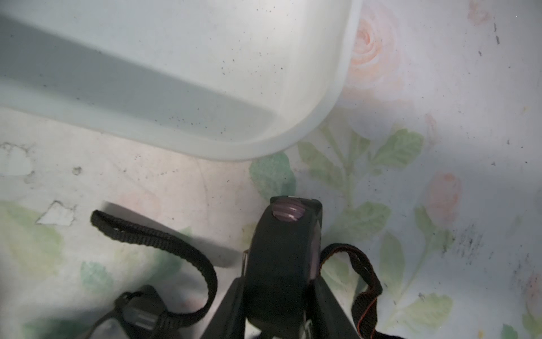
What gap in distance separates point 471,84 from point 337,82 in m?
0.21

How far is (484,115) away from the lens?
19.2 cm

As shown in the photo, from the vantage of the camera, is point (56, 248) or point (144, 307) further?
point (56, 248)

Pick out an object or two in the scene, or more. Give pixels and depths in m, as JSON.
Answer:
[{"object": "black tape measure", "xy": [283, 243], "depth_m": 0.083}]

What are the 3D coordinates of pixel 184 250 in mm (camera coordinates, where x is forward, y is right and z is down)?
(119, -56, 44)

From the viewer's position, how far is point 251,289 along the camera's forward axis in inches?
3.12

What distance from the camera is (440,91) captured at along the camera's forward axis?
0.588 feet

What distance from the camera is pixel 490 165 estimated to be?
19.2cm

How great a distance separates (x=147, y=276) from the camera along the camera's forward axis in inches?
4.61

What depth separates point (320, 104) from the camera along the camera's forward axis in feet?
0.25

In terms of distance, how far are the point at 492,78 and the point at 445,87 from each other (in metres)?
0.07

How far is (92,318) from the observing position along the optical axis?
0.359 feet

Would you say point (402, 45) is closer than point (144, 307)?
No

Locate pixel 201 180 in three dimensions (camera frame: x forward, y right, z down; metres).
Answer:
(0.126, -0.048, 0.003)

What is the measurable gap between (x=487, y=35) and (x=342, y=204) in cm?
23.5

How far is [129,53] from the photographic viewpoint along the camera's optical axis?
0.12 metres

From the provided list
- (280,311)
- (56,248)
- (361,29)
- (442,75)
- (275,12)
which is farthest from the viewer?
(442,75)

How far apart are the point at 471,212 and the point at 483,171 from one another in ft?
0.14
